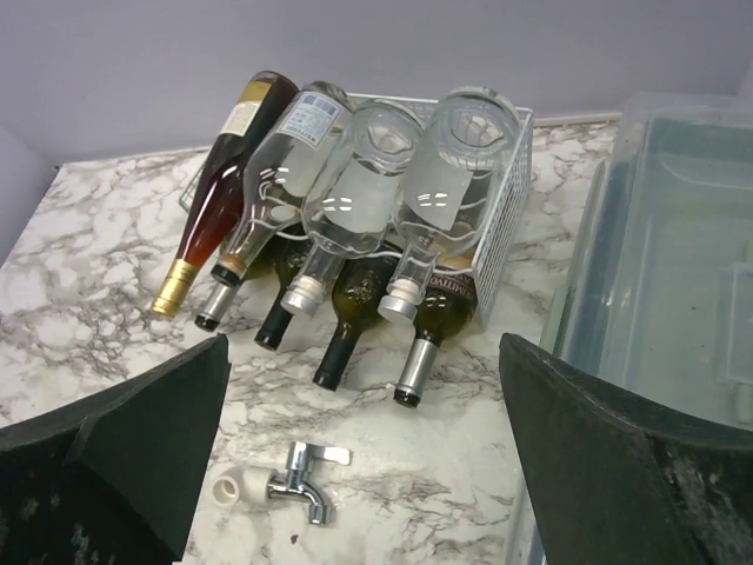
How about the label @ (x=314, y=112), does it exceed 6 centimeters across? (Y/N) N.
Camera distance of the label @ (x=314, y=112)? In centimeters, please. Roughly 50.4 centimeters.
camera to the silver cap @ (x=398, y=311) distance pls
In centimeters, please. Looks like 38.9 centimeters.
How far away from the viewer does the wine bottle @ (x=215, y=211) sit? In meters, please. It's about 0.520 meters away.
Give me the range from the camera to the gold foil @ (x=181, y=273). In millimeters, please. It's roughly 503 millimeters from the lens.
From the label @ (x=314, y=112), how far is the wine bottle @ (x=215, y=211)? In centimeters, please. Approximately 15.6 centimeters.
